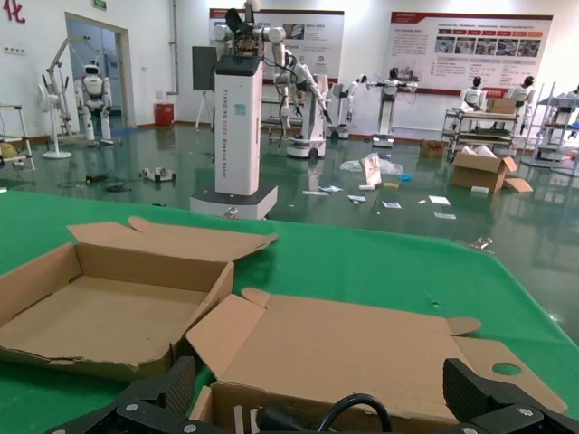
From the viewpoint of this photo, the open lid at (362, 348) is 1.2 ft away.
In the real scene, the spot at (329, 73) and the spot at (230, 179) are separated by 16.1 ft, point to point.
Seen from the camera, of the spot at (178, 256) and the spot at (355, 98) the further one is the spot at (355, 98).
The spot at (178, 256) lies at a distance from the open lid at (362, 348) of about 0.9 ft.
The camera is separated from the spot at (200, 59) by 22.0 ft.
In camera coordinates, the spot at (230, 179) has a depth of 8.6 ft.
